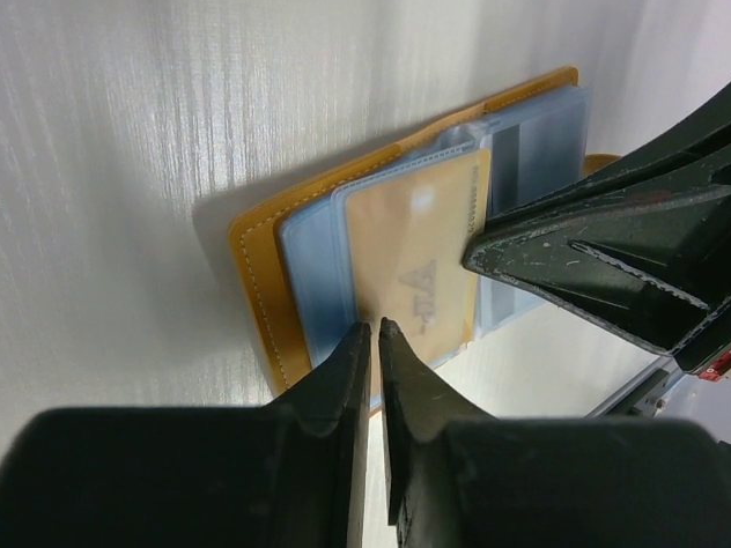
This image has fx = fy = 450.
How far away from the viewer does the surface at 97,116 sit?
3.6 inches.

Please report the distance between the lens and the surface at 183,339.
4.7 inches.

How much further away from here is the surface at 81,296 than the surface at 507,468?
2.7 inches.

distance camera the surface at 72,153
3.5 inches.

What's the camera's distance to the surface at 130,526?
1.2 inches.

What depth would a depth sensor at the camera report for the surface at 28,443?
1.3 inches.

